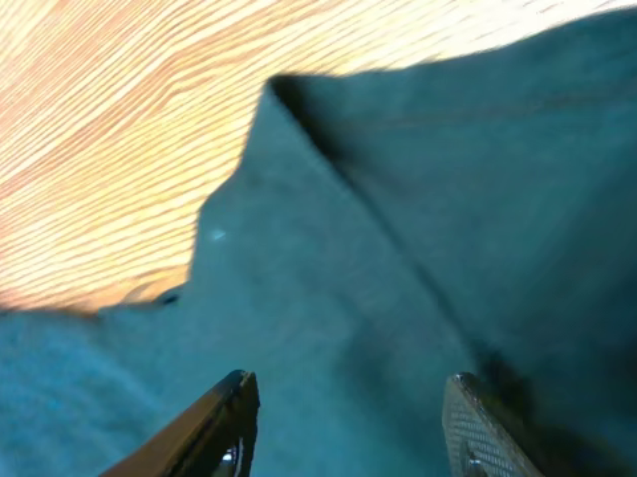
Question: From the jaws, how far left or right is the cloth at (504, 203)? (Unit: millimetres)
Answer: Right 46 mm.

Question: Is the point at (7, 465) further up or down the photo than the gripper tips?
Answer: Down.

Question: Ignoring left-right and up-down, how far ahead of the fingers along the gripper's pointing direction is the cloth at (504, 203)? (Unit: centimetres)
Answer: 4.8 cm.

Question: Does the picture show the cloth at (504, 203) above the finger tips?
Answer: Yes.

